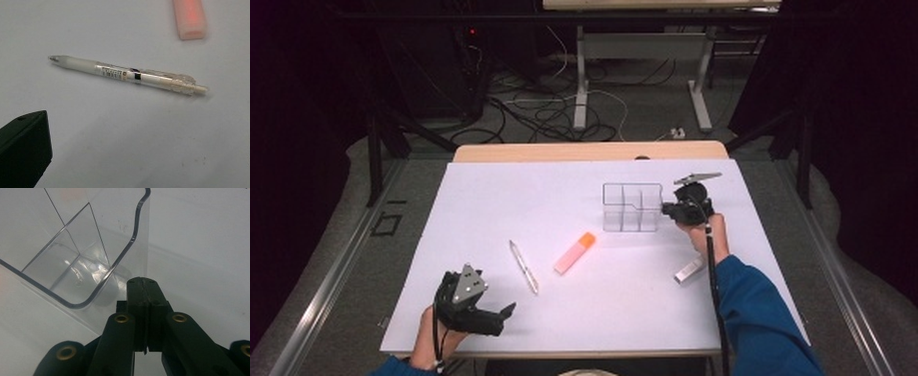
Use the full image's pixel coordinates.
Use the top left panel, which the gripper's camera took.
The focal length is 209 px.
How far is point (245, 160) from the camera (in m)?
0.139
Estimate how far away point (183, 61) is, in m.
0.186
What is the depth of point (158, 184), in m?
0.138
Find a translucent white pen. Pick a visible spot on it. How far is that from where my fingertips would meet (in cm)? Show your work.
Where the fingertips would meet: at (153, 128), depth: about 11.4 cm
Translucent white pen: at (129, 75), depth: about 17.6 cm
Forward = object depth - fingertip depth = 17.6 - 11.4 = 6.2 cm
Right of the fingertips: about -1.5 cm
Down from the fingertips: about -4.1 cm
Total distance = sqrt(forward^2 + right^2 + down^2) = sqrt(6.2^2 + (-1.5)^2 + (-4.1)^2) = 7.6 cm
